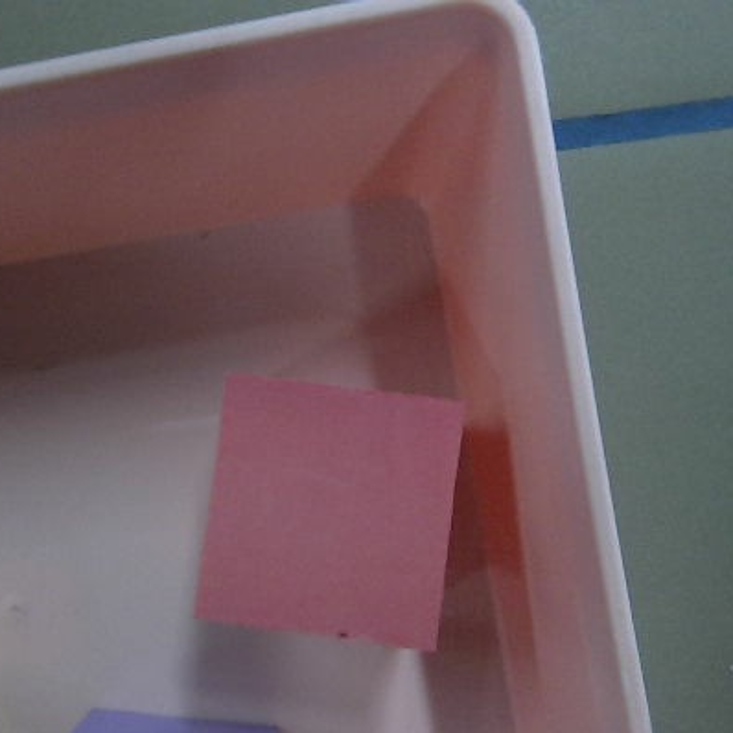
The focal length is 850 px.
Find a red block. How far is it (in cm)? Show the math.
Pixel: (336, 479)
Endpoints: (315, 633), (347, 388)
Apparent size = sqrt((347 - 315)**2 + (633 - 388)**2) = 247 px
Physical size ~ 6.2 cm
Distance = focal length * physical size / apparent size = 850 * 6.2 / 247 = 21.3 cm
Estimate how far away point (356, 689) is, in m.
0.269
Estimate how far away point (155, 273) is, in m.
0.275
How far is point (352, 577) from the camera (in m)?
0.212
